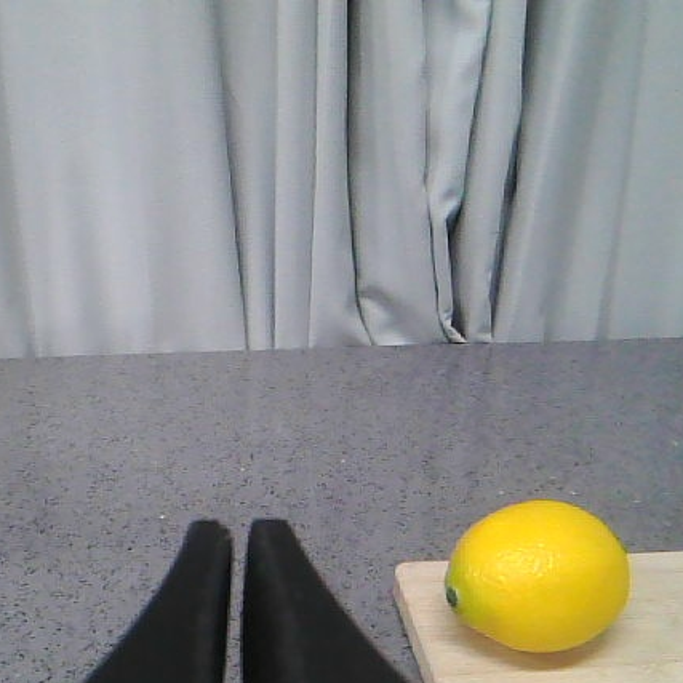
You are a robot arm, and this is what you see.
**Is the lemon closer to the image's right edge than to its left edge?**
yes

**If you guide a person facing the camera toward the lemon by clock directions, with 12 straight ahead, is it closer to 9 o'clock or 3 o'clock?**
9 o'clock

